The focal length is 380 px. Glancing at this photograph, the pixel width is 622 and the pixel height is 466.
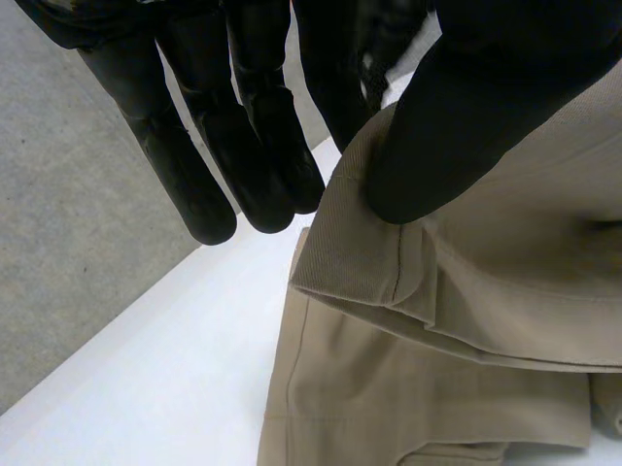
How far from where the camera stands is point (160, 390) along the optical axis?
1.287ft

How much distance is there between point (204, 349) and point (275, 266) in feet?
0.425

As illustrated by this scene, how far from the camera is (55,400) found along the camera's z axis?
535mm

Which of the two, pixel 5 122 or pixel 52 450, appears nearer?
pixel 52 450

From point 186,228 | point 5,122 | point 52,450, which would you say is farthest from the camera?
point 186,228

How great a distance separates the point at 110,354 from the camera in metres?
0.559

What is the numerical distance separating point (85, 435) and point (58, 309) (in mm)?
323

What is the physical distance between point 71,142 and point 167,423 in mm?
524

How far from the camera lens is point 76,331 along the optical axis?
667 millimetres

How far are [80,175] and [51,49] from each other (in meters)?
0.204

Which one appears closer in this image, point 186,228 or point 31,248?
point 31,248

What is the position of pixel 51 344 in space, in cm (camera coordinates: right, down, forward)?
(-44.8, 18.6, 64.9)

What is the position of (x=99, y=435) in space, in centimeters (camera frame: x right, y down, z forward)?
(-21.8, 20.5, 38.8)

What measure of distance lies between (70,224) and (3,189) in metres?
0.105

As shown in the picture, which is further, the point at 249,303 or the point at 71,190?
the point at 71,190

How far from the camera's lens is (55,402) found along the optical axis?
0.532 m

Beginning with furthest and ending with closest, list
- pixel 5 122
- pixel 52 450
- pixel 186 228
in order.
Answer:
pixel 186 228
pixel 5 122
pixel 52 450

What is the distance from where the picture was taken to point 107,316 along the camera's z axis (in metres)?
0.691

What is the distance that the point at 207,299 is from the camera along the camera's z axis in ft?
1.703

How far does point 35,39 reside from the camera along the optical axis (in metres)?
0.604

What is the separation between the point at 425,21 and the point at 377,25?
1.20 inches

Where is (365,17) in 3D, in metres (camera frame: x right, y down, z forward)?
(0.036, -0.147, 0.255)

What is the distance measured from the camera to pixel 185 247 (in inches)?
29.72
